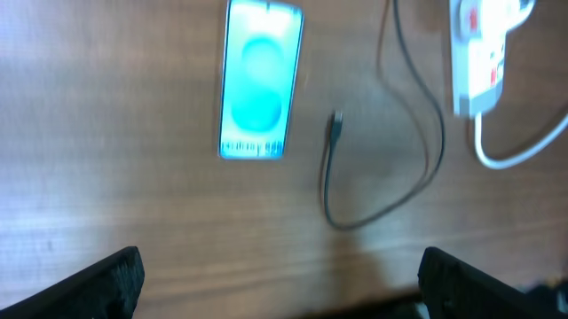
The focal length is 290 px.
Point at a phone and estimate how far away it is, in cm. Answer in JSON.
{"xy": [264, 23], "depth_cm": 25.6}
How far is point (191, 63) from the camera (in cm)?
25.7
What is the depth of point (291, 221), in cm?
35.8
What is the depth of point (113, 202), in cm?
27.8
